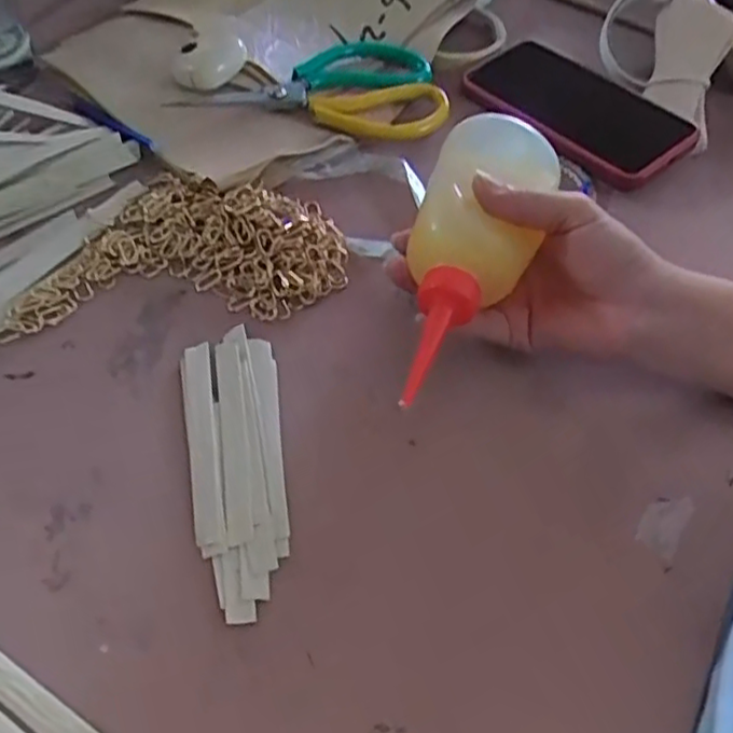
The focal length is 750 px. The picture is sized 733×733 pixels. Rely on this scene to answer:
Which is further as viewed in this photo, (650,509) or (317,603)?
(650,509)

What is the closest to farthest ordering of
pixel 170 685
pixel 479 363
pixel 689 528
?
pixel 170 685, pixel 689 528, pixel 479 363

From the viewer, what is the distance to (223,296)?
435mm

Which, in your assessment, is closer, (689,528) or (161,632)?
(161,632)

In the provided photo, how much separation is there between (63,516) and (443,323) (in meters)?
0.202

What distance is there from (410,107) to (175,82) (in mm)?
166

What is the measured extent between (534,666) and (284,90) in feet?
1.288

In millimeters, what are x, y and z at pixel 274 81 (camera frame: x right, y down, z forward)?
(-66, -204, 534)

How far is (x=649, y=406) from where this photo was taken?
40.2 cm

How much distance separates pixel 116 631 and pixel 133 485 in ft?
0.233

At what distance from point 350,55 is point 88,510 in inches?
14.70

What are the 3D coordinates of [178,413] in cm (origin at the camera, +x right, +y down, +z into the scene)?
(-10.0, 2.5, 39.6)

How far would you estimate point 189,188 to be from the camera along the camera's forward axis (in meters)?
0.463

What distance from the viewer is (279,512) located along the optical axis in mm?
351

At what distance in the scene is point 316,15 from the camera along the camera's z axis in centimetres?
56.8

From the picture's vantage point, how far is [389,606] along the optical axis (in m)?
0.332

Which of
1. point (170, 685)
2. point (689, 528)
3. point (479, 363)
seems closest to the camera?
point (170, 685)

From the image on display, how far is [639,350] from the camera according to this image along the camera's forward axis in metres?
0.385

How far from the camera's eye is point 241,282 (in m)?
0.434

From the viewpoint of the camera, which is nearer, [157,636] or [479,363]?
[157,636]

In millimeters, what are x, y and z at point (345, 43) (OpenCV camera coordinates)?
(-16, -242, 560)

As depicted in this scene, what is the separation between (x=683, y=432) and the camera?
0.396m

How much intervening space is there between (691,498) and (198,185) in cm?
33.0
